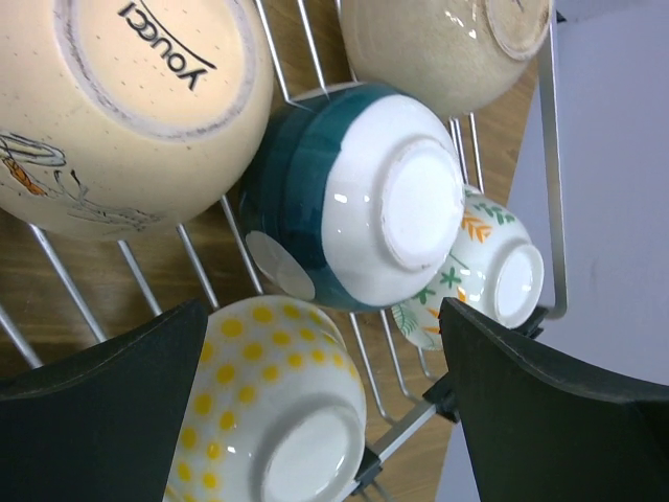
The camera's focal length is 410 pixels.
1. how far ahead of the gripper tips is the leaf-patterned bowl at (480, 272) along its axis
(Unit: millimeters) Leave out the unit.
68
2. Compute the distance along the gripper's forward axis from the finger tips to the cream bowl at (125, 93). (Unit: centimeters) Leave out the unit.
1.8
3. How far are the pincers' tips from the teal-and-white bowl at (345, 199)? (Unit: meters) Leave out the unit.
0.043
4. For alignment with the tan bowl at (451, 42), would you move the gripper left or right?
right
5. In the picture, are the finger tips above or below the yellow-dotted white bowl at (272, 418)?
Above
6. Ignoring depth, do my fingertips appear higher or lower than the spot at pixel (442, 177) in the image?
Lower
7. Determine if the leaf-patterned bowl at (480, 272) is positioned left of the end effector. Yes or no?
No
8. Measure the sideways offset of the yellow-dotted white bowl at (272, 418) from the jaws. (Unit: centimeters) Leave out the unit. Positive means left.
2.1
